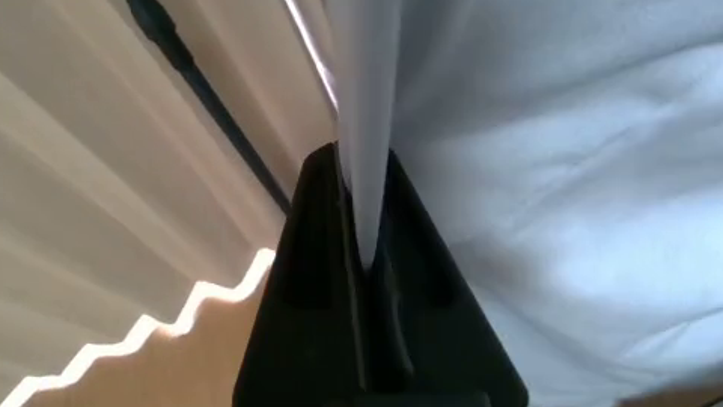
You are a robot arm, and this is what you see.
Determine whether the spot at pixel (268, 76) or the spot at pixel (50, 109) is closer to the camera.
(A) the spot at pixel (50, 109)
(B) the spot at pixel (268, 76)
A
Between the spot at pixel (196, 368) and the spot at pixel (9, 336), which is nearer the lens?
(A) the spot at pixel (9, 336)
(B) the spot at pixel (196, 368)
A
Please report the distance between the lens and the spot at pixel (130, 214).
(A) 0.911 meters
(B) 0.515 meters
A
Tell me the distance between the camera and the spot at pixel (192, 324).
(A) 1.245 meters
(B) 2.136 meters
A
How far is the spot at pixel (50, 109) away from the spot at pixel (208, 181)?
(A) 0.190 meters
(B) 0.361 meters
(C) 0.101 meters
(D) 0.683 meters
B
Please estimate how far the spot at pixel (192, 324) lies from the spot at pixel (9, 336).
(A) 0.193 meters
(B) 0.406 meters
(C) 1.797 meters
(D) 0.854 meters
B
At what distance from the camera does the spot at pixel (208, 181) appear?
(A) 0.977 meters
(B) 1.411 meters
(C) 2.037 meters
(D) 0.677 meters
A
